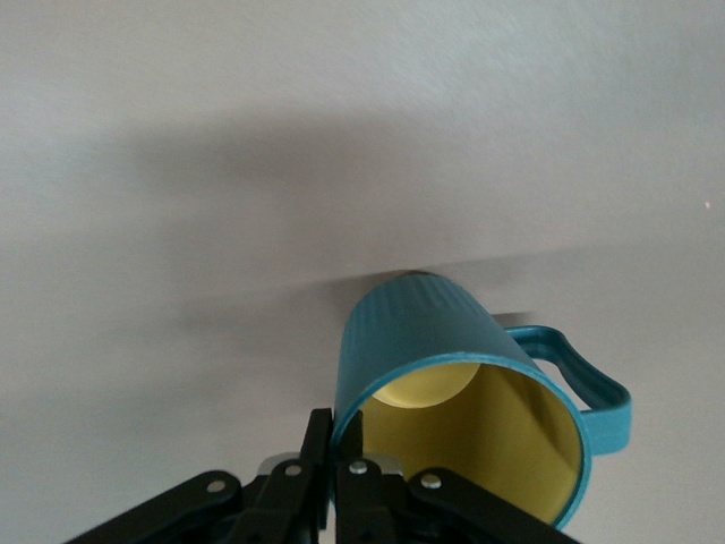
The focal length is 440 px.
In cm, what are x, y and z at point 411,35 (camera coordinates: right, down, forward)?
(1.9, -9.8, 18.0)

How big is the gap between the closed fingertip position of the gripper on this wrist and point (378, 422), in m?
0.07

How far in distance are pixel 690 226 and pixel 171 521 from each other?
0.24m

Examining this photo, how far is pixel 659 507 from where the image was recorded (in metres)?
0.27

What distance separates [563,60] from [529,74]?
0.01 meters

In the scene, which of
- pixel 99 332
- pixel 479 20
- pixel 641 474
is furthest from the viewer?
pixel 641 474

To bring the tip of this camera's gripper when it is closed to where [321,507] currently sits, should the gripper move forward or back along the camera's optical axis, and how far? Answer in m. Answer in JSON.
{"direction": "back", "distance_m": 0.037}

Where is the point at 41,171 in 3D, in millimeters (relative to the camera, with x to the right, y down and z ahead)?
(-151, -48, 202)

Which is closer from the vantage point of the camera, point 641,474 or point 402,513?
point 402,513

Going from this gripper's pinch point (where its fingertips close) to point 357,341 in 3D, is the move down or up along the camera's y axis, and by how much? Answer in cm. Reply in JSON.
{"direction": "up", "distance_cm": 3.2}

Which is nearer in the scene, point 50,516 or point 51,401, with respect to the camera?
point 51,401

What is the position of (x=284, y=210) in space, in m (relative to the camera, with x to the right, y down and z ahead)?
(-0.038, -0.030, 0.208)

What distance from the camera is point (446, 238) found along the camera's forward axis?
212 millimetres

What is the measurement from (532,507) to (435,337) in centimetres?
8.0

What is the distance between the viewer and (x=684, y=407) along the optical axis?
0.25 metres

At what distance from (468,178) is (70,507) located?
1.041 ft

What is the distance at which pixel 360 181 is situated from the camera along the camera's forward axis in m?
0.20

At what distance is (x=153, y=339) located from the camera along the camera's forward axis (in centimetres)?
23.4

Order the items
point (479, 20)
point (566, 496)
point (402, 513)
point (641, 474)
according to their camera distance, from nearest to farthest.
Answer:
point (402, 513)
point (566, 496)
point (479, 20)
point (641, 474)

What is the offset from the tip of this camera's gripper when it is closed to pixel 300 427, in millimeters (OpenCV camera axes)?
(-27, 30, 91)

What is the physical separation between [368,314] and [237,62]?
4.79 inches

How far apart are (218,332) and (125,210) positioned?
0.248ft

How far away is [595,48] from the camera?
0.593ft

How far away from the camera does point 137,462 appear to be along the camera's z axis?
0.874ft

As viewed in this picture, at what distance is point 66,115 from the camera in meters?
0.19

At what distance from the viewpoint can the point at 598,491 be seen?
0.885 ft

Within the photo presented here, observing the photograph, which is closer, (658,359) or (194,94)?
(194,94)
